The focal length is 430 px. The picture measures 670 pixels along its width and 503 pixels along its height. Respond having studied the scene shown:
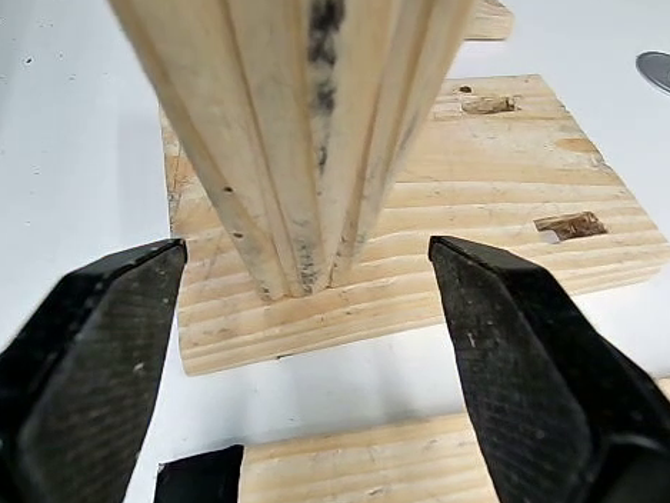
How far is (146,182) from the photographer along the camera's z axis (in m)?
0.22

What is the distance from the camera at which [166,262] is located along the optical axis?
3.51 inches

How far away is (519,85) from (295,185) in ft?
0.80

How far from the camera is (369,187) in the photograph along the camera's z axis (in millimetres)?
100

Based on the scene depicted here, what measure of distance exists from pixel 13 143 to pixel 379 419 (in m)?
0.23

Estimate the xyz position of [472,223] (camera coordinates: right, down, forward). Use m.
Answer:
(0.065, -0.014, 0.214)

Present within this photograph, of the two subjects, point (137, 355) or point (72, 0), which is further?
point (72, 0)

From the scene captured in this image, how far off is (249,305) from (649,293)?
0.680 feet

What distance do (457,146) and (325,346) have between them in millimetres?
129

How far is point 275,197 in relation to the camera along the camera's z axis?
0.298 ft

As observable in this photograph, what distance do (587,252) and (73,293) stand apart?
224 millimetres

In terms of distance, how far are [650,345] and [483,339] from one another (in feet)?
0.63

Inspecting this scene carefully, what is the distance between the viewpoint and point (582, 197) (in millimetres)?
234

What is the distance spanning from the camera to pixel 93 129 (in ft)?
0.76

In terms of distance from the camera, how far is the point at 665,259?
0.23m

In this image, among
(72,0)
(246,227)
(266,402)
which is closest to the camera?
(246,227)

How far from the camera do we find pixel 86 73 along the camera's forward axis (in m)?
0.25

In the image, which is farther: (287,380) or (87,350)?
(287,380)

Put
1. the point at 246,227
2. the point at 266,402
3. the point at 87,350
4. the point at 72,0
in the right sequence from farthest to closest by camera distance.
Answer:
the point at 72,0 → the point at 266,402 → the point at 246,227 → the point at 87,350

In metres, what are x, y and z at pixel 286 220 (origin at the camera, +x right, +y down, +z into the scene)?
(-0.011, -0.007, 0.101)

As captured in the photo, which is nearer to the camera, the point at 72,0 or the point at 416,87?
the point at 416,87

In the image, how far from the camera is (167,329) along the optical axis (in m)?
0.09

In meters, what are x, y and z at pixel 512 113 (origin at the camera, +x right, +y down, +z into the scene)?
(0.102, -0.080, 0.259)
